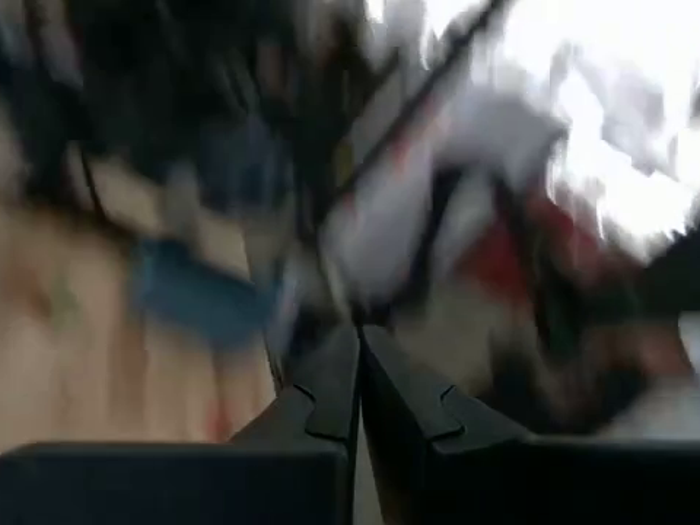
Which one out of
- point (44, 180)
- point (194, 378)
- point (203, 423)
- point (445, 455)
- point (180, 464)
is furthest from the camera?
point (44, 180)

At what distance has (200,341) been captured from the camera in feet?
1.943

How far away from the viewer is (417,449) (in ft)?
0.208

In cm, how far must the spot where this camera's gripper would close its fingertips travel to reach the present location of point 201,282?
58.8

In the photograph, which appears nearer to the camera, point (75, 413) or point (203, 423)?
point (75, 413)

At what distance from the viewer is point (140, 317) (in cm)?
55.3

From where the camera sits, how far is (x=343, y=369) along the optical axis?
0.080 metres

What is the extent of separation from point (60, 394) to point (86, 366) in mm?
44

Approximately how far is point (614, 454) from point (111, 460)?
38 millimetres

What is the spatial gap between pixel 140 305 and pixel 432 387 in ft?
1.853

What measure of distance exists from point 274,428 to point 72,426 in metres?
0.426

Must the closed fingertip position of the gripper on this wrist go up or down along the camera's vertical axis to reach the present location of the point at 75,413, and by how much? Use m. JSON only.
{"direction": "down", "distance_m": 0.115}

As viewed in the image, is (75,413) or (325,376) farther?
(75,413)

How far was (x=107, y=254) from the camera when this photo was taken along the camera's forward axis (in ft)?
1.957

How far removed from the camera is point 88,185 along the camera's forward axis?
637 mm

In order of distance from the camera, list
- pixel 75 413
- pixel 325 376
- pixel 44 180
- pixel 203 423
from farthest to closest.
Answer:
pixel 44 180, pixel 203 423, pixel 75 413, pixel 325 376

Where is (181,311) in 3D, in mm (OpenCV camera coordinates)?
(-218, 63, 596)

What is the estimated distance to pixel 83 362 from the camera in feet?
1.479

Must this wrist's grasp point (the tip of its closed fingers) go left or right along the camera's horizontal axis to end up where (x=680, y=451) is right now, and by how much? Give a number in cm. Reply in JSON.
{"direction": "right", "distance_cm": 2.2}

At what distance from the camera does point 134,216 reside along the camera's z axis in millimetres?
671

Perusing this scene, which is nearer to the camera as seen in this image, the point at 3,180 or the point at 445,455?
the point at 445,455

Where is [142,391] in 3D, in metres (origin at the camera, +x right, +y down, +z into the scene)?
(-0.216, 0.134, 0.474)

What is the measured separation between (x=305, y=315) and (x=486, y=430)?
818 millimetres

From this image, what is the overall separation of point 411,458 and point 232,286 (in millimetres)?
659

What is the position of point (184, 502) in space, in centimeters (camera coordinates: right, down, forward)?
(-1.3, 1.8, 3.5)

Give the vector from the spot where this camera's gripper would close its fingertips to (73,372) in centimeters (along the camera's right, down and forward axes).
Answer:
(-26.9, 8.6, 32.5)

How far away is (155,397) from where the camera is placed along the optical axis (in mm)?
478
